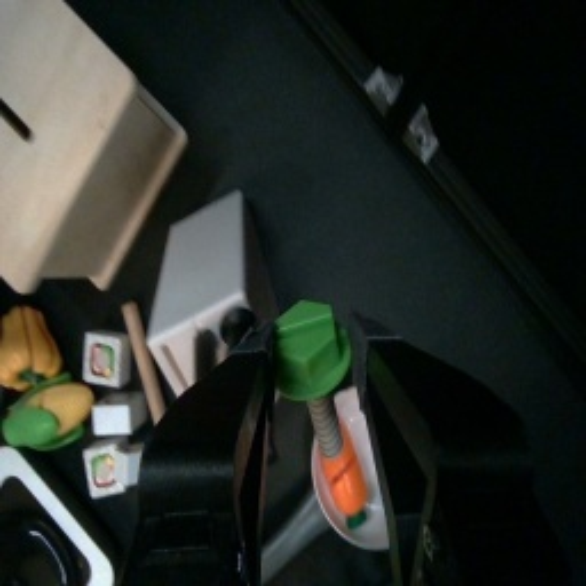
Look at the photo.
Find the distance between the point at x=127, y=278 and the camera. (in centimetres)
roughly 38.9cm
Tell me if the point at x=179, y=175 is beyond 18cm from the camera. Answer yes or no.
yes
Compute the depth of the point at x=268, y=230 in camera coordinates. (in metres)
roughly 0.380m
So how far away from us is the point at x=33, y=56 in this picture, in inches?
roughly 10.1in
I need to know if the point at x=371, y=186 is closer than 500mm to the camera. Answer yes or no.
yes
